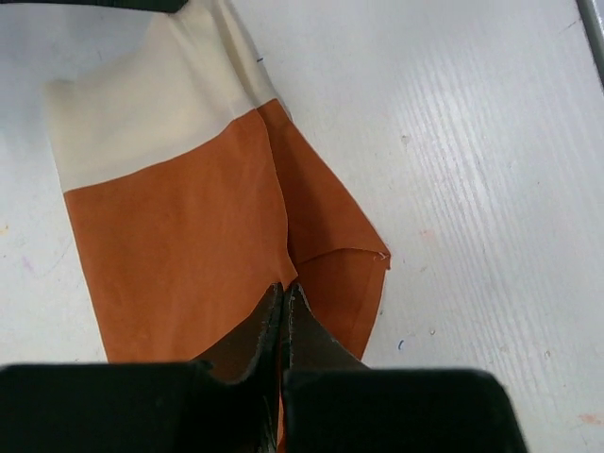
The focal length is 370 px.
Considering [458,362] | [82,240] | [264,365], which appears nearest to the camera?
[264,365]

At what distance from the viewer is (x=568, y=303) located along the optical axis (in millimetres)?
179

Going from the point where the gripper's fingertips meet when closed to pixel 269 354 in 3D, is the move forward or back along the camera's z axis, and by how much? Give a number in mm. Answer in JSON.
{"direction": "back", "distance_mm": 66}

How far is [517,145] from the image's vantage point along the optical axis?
18.4 centimetres

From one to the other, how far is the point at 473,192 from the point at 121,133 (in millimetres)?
210

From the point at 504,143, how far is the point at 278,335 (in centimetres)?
15.8

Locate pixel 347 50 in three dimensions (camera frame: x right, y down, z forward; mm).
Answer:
(22, -99, 202)

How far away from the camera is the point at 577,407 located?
178 mm

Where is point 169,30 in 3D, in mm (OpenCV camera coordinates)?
(-85, -122, 223)

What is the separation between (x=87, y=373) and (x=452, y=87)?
0.204 metres

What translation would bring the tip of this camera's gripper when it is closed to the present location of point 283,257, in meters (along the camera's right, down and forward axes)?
(-0.004, -0.010, 0.040)

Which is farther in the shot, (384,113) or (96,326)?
(96,326)

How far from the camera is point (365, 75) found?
0.656 feet

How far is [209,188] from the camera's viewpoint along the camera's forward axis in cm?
21.3

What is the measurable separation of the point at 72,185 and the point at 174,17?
0.404 ft

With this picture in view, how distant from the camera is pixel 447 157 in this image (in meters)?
0.191

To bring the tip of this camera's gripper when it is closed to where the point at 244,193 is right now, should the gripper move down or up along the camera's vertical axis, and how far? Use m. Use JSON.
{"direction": "up", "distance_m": 0.044}

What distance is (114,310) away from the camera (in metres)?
0.227

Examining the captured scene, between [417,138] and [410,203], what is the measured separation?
0.114 ft

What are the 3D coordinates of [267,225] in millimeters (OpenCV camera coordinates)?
(-21, -2, 193)

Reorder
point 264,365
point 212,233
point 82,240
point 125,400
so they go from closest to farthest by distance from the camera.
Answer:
point 125,400 → point 264,365 → point 212,233 → point 82,240

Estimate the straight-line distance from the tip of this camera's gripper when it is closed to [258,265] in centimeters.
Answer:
4.9

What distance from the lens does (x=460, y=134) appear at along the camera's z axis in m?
0.190

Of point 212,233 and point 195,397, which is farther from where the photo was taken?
point 212,233

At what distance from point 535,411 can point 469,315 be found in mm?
56

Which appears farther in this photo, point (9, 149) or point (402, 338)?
point (9, 149)

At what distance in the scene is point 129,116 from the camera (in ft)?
0.747
